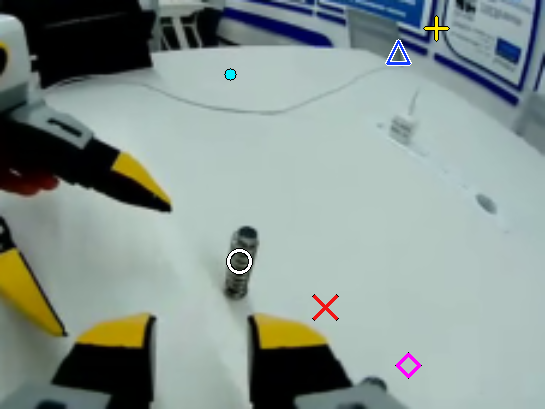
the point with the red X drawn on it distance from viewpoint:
209 millimetres
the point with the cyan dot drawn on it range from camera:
553 millimetres
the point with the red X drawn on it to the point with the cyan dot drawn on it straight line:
484 millimetres
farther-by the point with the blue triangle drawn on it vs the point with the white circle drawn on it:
1310 millimetres
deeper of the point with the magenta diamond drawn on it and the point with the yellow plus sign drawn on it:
the point with the yellow plus sign drawn on it
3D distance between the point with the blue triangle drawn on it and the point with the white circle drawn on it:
1735 millimetres
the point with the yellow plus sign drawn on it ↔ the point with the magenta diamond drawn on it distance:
2292 millimetres
